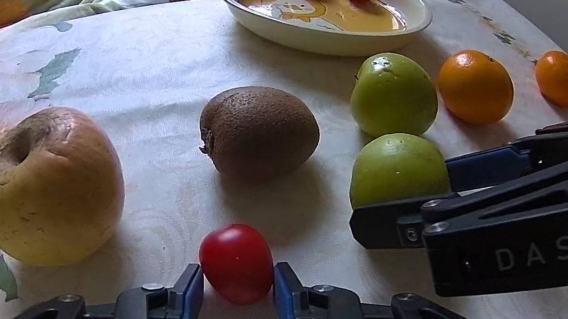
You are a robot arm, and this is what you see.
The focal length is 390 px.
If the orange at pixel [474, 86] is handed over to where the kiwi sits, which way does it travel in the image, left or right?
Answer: left
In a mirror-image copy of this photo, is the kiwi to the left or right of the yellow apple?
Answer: left
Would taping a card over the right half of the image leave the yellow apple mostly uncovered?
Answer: yes
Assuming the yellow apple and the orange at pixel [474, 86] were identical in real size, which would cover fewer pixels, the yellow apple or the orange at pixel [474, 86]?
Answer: the orange
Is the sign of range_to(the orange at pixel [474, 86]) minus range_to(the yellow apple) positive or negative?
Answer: positive
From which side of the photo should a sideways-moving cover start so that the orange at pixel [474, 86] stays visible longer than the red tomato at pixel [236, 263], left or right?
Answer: left
